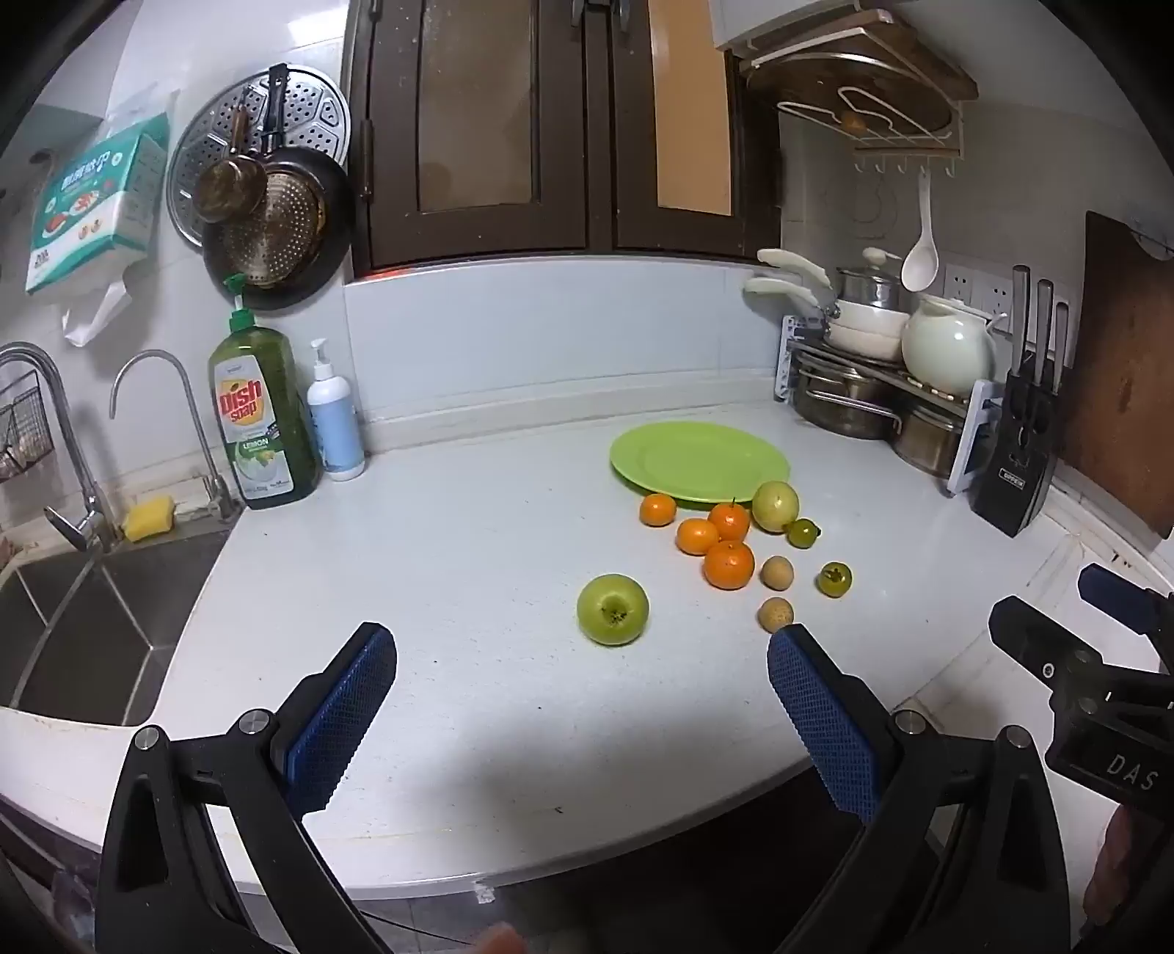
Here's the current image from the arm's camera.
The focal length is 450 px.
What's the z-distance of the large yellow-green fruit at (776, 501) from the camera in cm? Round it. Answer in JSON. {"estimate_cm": 40}
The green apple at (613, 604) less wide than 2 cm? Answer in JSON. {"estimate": false}
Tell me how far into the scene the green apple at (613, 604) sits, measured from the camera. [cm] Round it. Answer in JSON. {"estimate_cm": 29}
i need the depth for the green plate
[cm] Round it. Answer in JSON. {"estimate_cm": 55}
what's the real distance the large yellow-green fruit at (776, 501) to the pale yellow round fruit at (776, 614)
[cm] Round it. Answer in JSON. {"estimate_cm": 14}
